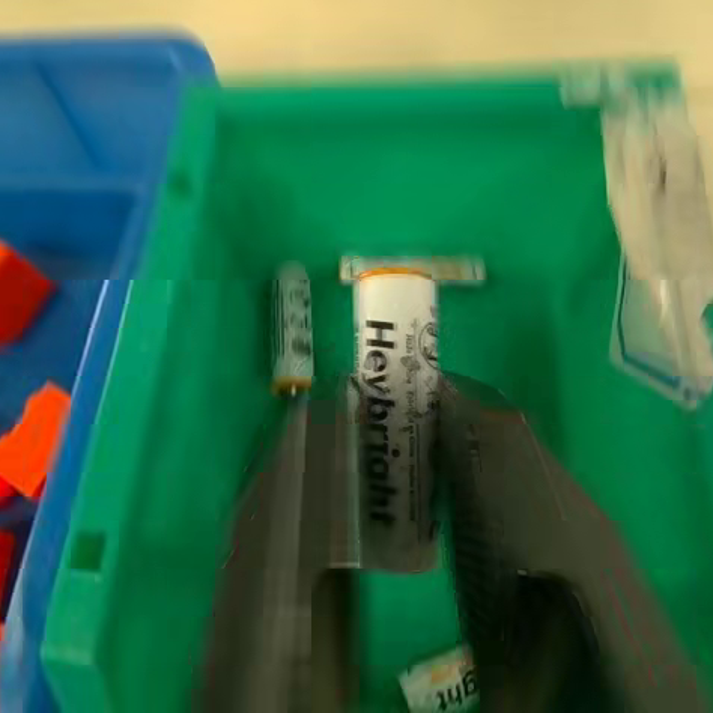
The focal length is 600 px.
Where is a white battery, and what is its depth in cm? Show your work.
Pixel: (396, 300)
Endpoints: (397, 268), (397, 570)
Size in pixels = 570 - 268 = 302 px
Real size: about 4.6 cm
Distance from the camera = focal length * real size / size in pixels = 600 * 4.6 / 302 = 9.1 cm
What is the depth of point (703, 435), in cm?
10.9
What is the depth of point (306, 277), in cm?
21.1
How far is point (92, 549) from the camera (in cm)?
10.6
